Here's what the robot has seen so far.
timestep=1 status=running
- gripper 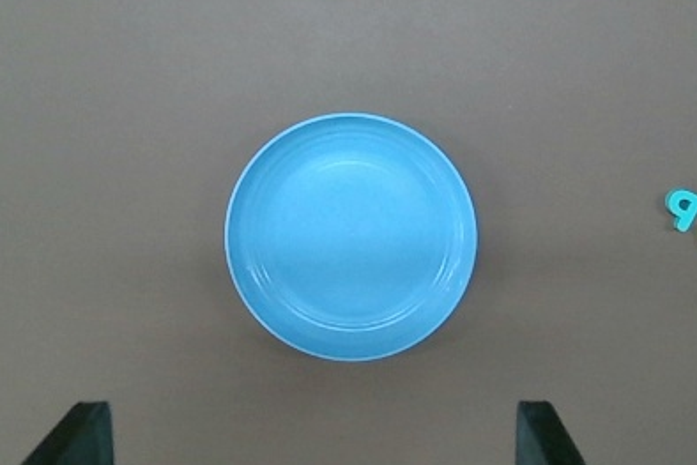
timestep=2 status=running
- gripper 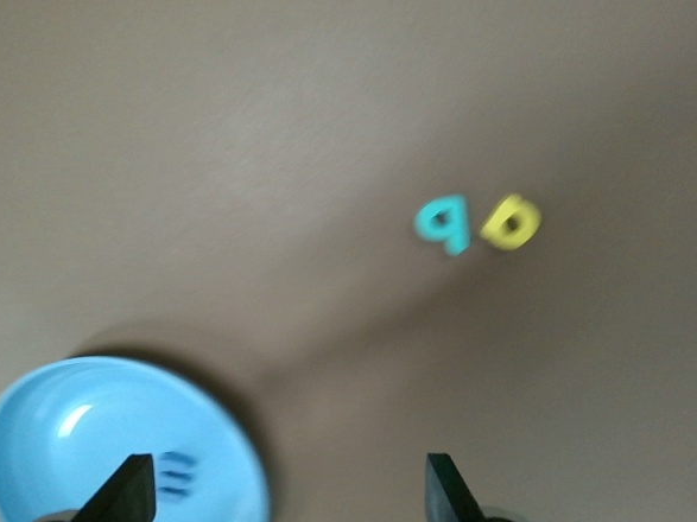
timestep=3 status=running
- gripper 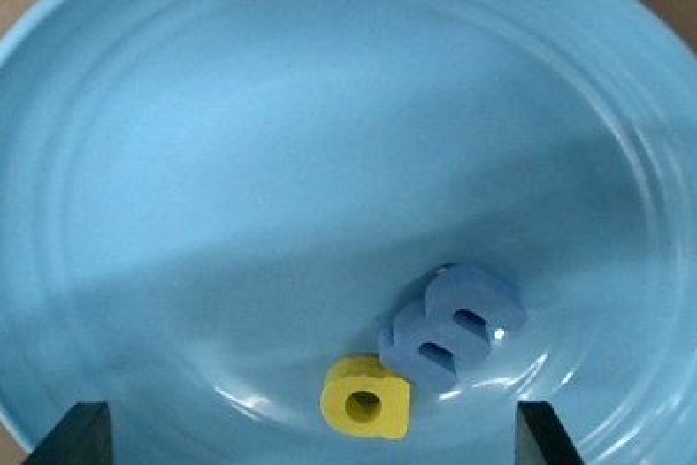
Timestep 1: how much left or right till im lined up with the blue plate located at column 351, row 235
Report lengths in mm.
right: 3 millimeters
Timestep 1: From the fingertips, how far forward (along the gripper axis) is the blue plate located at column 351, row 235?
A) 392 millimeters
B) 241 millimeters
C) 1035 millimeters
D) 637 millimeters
A) 392 millimeters
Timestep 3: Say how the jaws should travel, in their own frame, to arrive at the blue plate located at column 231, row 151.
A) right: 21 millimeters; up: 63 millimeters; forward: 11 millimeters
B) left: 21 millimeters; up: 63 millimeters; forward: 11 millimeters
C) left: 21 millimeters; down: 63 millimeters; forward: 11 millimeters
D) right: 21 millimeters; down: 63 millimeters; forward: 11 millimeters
B) left: 21 millimeters; up: 63 millimeters; forward: 11 millimeters
